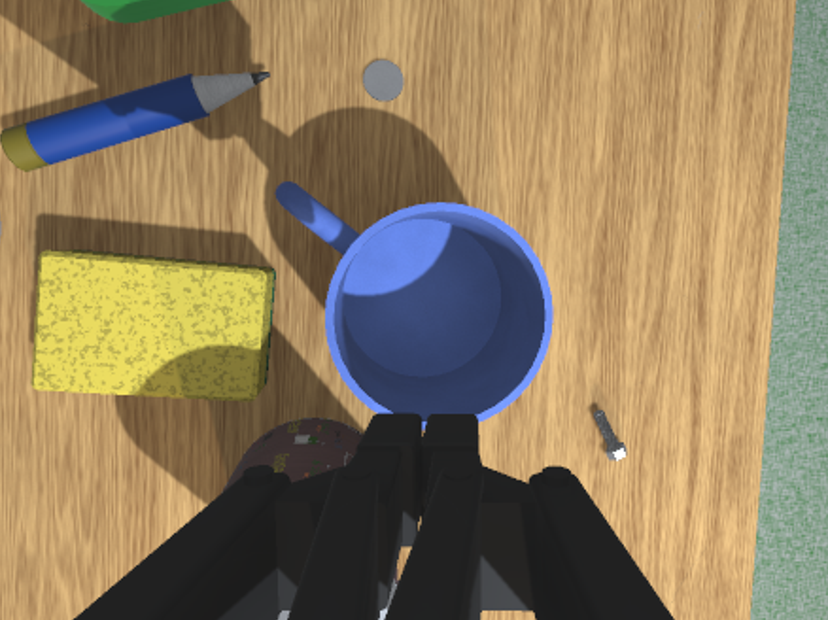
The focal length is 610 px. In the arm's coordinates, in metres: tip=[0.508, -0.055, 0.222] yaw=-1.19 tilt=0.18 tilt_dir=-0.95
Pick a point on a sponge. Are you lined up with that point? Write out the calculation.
Sponge: pixel (152, 326)
Spot straight below the gripper: (393, 337)
Error right in the picture ~ -0.099 m
Error up in the picture ~ 0.011 m
Picture right, in the arm's axes = (cos(yaw), sin(yaw)) = (cos(-1.19), sin(-1.19)) = (0.372, -0.928)
Picture up, in the arm's axes = (-sin(yaw), cos(yaw)) = (0.928, 0.372)
Move = error right * picture right + error up * picture up = -0.099 * (0.372, -0.928) + 0.011 * (0.928, 0.372) = (-0.027, 0.096) m
Goal = tip + move = (0.508, -0.055) + (-0.027, 0.096) = (0.481, 0.041) m
Length of the move = sqrt((-0.027)**2 + 0.096**2) = 0.100 m
Lined up (within 0.02 m)? 0.100 >= 0.02, so no
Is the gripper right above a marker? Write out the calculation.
Marker: pixel (121, 118)
Spot straight below the gripper: (393, 337)
Error right in the picture ~ -0.113 m
Error up in the picture ~ 0.096 m
Picture right, in the arm's axes = (cos(yaw), sin(yaw)) = (cos(-1.19), sin(-1.19)) = (0.372, -0.928)
Picture up, in the arm's axes = (-sin(yaw), cos(yaw)) = (0.928, 0.372)
Move = error right * picture right + error up * picture up = -0.113 * (0.372, -0.928) + 0.096 * (0.928, 0.372) = (0.047, 0.141) m
Goal = tip + move = (0.508, -0.055) + (0.047, 0.141) = (0.555, 0.086) m
Length of the move = sqrt(0.047**2 + 0.141**2) = 0.149 m
Lined up (within 0.02 m)? 0.149 >= 0.02, so no
